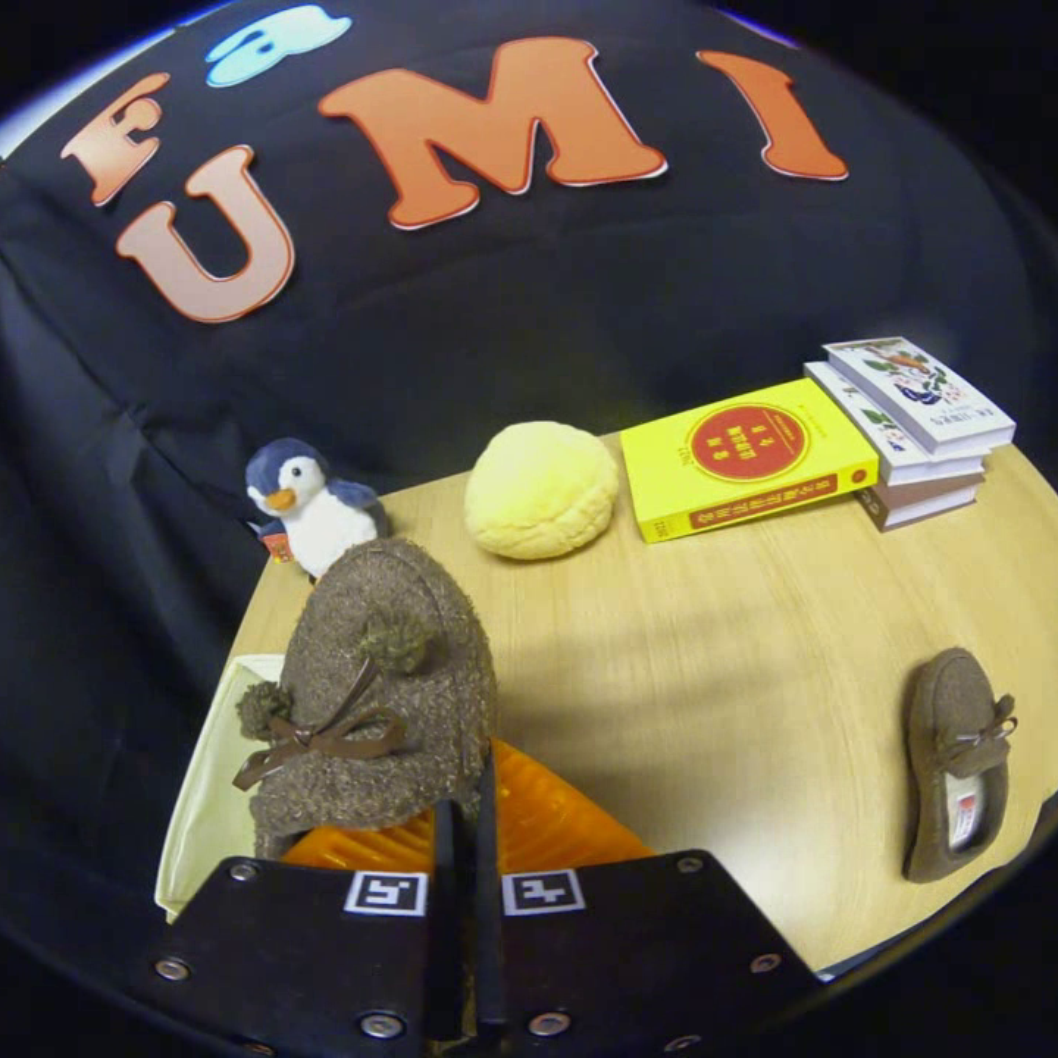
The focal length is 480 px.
To get the storage box seen at (x=202, y=800) over to the yellow book, would it have to go right or left in the image? -> right
If the yellow bun-shaped cushion seen at (x=540, y=488) stays put, which way does the yellow book go to reach it, right or left? -> left
In the picture, does the path from the yellow book to the storage box seen at (x=202, y=800) go down or up? -> down
Using the yellow bun-shaped cushion seen at (x=540, y=488) as the baseline, is the storage box seen at (x=202, y=800) farther from the camera or closer to it? -> closer
Versus the yellow book, is the penguin plush further right or further left in the image? -> left
Given a maximum jaw aperture of 30 centimeters, is the yellow bun-shaped cushion seen at (x=540, y=488) narrow enough to be grasped between the jaws? Reply YES or NO. -> YES
